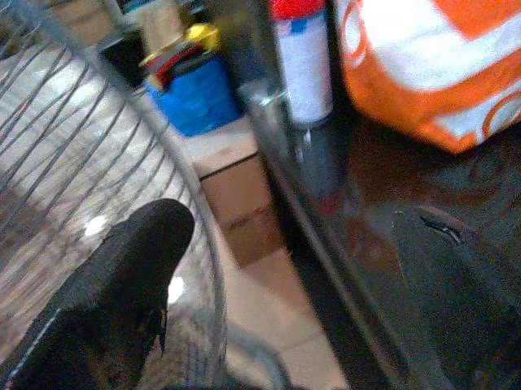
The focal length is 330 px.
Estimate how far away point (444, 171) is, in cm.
35.5
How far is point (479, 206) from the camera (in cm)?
31.5
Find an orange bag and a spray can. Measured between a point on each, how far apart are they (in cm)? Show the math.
Orange bag: pixel (433, 65), depth ≈ 29.9 cm
Spray can: pixel (299, 19), depth ≈ 39.7 cm
Offset in the image plane ≈ 14.5 cm
Depth offset = 39.7 − 29.9 = 9.8 cm
Total distance = √(offset in the image plane² + depth offset²) = √(14.5² + 9.8²) = 17.5 cm
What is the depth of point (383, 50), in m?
0.336
